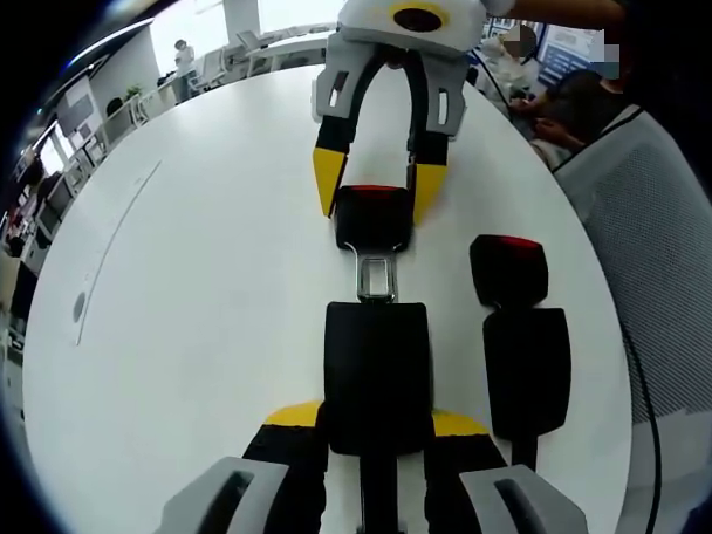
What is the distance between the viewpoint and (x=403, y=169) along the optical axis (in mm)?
222

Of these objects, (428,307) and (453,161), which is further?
(453,161)

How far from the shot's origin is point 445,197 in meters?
0.20

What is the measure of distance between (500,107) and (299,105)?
34.18 inches

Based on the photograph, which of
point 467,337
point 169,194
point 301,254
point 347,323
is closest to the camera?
point 347,323

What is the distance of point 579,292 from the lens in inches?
6.06

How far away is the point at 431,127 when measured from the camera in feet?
0.46

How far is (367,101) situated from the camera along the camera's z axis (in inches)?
12.32

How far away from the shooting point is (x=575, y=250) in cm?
17.6

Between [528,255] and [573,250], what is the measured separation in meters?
0.11

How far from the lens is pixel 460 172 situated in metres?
0.22

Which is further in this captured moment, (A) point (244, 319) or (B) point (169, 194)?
(B) point (169, 194)

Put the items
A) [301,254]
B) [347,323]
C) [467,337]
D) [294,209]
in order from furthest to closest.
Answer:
[294,209] → [301,254] → [467,337] → [347,323]

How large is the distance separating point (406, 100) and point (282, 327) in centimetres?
36.5

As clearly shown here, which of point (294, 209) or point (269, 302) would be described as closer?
point (269, 302)

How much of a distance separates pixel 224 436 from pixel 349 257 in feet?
0.49

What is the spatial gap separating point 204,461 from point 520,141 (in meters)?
0.50

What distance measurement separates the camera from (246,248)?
181 mm

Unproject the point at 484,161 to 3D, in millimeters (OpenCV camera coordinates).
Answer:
(142, -124, 236)

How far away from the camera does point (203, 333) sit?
0.15 meters

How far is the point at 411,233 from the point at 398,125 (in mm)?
174

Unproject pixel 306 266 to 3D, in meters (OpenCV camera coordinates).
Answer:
(-0.035, -0.001, 0.171)

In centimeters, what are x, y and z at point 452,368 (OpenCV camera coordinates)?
(5.8, 6.1, 13.3)
